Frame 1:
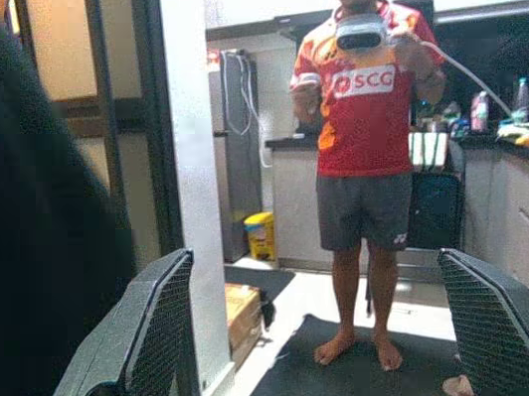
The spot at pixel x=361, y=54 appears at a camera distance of 1.24 m.
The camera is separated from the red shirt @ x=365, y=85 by 1.25 m.
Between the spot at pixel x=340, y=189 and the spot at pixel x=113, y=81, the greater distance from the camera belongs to the spot at pixel x=340, y=189.
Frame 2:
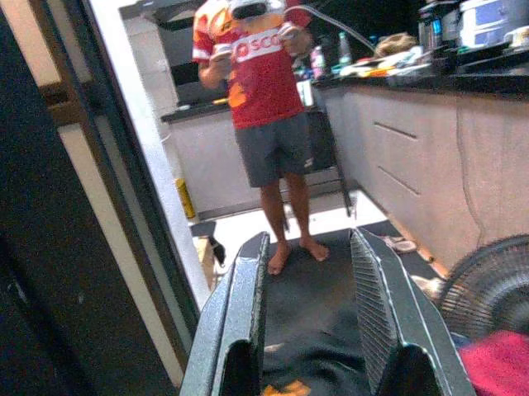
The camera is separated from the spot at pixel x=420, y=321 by 0.07 m.
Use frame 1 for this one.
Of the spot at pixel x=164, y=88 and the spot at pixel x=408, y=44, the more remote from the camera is the spot at pixel x=408, y=44.
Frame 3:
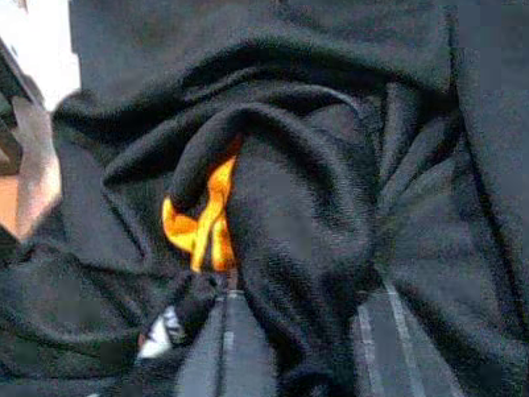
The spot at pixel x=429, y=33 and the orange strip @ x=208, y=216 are 0.07 m apart.
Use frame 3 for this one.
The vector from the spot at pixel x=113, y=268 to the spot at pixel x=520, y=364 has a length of 0.09 m.
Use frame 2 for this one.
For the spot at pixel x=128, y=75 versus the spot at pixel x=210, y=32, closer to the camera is the spot at pixel x=128, y=75.
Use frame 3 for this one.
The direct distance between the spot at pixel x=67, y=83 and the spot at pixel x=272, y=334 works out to 1.07 m.
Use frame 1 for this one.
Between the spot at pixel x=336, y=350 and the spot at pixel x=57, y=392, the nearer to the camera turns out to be the spot at pixel x=57, y=392.
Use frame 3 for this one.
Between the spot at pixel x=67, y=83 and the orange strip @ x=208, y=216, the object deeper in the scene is the spot at pixel x=67, y=83.
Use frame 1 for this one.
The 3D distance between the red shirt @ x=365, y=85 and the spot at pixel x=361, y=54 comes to 0.09 m.
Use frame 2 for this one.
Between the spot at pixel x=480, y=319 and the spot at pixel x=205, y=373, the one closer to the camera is the spot at pixel x=205, y=373.
